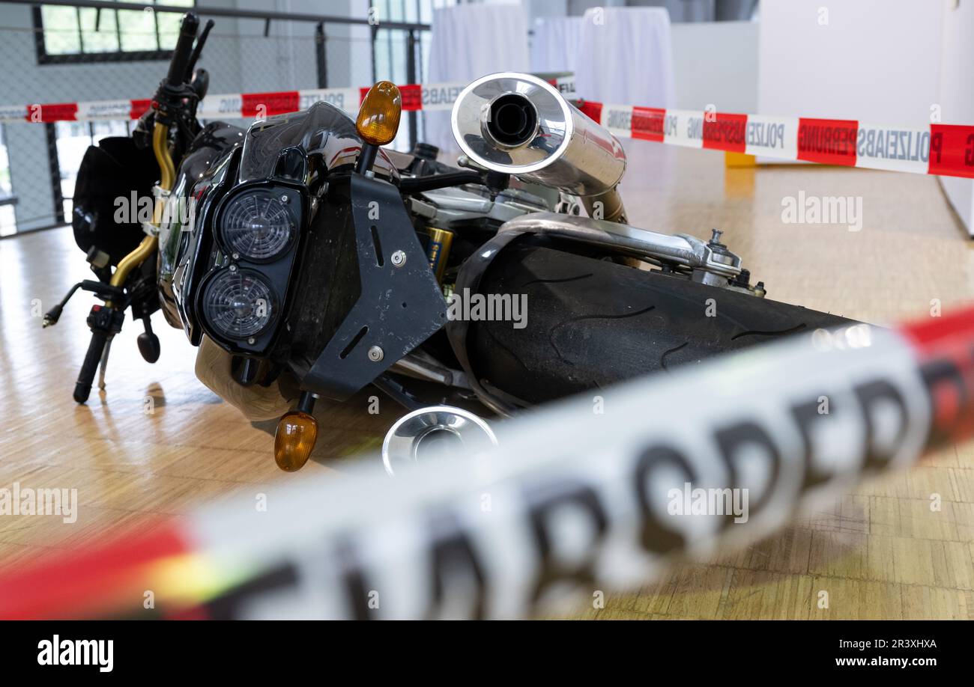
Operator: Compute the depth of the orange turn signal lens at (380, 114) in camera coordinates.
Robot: 1.997 metres
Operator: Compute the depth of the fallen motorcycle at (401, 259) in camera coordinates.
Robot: 2.001 metres
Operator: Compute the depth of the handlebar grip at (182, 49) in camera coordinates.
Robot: 2.659 metres
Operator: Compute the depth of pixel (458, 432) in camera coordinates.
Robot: 1.972 metres
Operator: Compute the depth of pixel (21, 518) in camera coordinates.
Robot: 2.248 metres
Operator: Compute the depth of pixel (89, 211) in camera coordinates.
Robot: 2.741 metres
